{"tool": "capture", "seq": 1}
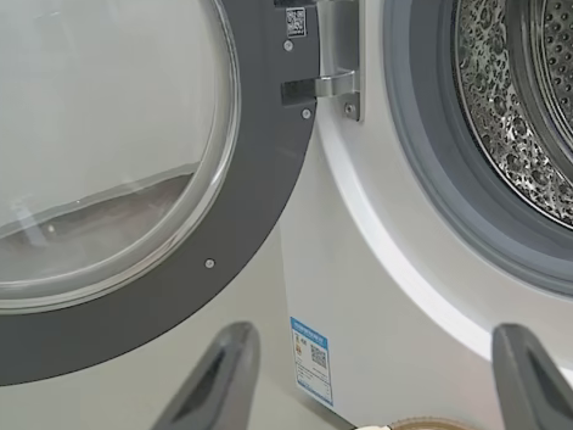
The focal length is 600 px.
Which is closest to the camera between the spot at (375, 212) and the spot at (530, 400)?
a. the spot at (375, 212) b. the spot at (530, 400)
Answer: b. the spot at (530, 400)
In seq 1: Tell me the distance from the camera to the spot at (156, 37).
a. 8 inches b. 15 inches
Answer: b. 15 inches
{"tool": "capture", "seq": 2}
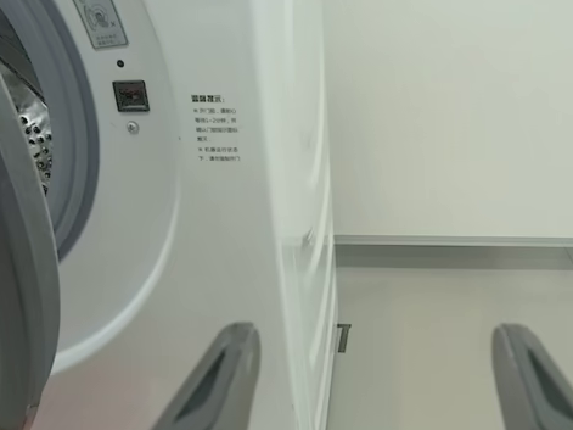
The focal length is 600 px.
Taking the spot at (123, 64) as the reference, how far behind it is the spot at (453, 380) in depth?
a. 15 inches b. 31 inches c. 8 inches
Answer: a. 15 inches
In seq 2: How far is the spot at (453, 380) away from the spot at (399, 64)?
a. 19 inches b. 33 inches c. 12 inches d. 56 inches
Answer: a. 19 inches
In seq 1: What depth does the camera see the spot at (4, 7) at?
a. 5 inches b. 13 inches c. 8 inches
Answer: b. 13 inches
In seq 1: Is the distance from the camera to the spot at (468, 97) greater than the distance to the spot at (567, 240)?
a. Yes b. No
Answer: a. Yes
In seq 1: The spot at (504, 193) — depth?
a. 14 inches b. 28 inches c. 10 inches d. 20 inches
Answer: d. 20 inches
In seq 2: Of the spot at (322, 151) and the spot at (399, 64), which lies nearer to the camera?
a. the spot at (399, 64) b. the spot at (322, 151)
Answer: b. the spot at (322, 151)
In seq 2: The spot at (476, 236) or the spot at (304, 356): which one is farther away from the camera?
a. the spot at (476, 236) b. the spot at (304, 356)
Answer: a. the spot at (476, 236)
